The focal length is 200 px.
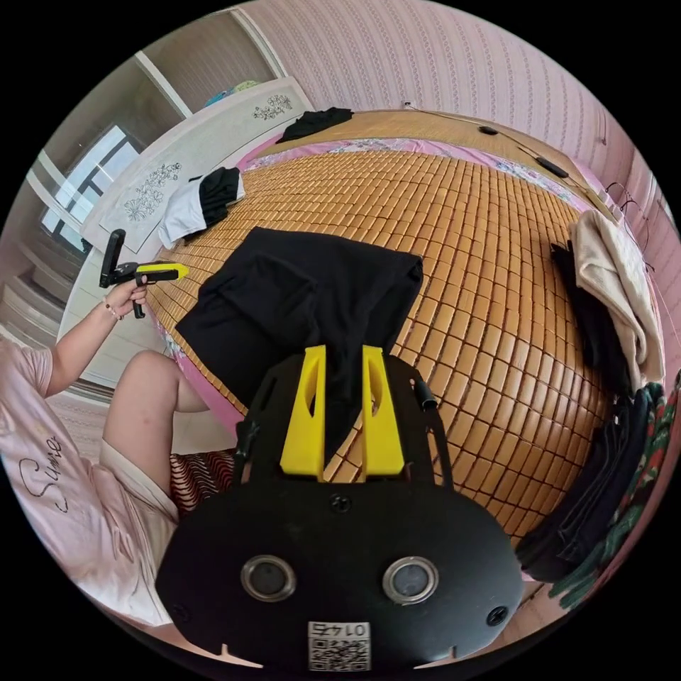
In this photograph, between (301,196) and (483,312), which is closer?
(483,312)

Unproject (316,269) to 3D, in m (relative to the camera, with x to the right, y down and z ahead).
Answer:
(-0.050, -0.145, 0.351)

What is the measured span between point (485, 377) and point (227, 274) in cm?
57.1

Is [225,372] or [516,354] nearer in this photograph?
[516,354]

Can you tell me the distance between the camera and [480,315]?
0.881ft

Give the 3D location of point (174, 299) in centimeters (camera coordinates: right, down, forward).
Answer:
(-59.0, -17.4, 54.2)

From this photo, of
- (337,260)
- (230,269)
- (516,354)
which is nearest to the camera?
(516,354)

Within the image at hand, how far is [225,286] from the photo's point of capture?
1.371 feet

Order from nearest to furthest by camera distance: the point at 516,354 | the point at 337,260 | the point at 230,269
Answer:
the point at 516,354, the point at 337,260, the point at 230,269

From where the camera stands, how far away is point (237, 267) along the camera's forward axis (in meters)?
0.428

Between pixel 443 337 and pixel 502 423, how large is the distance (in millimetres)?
155

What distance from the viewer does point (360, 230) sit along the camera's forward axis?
0.402 m

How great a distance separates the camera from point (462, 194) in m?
0.364

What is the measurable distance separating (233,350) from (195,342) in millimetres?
142

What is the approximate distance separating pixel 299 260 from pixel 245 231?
1.124 feet

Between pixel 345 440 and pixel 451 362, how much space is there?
189 mm

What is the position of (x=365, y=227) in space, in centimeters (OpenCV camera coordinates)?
(5.2, -27.3, 40.1)

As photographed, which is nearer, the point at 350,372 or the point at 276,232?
the point at 350,372

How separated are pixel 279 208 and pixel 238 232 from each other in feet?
0.517

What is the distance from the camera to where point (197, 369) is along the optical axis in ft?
1.296

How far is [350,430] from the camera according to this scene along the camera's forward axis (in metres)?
0.268

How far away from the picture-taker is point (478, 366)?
248 mm

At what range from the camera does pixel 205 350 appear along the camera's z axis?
1.252ft
